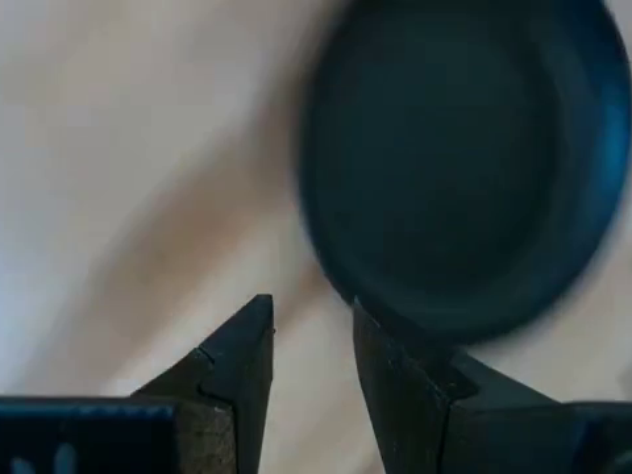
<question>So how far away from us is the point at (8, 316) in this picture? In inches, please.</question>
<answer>6.2</answer>
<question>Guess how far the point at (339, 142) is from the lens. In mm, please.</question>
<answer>194</answer>
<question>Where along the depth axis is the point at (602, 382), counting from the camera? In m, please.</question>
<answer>0.309</answer>
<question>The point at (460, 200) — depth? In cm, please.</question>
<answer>23.1</answer>
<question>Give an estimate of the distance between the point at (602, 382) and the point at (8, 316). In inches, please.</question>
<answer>14.2</answer>
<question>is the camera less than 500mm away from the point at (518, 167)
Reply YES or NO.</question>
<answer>YES</answer>
